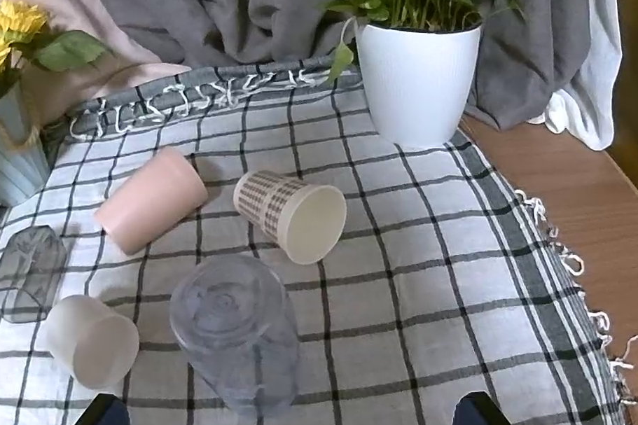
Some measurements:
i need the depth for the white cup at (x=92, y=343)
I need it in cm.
31.3
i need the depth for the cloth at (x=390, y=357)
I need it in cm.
33.2
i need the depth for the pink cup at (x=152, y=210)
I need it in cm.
41.4
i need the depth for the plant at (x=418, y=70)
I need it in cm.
39.4
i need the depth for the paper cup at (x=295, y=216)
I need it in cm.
35.5
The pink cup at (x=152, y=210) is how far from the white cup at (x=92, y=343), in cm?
15.7
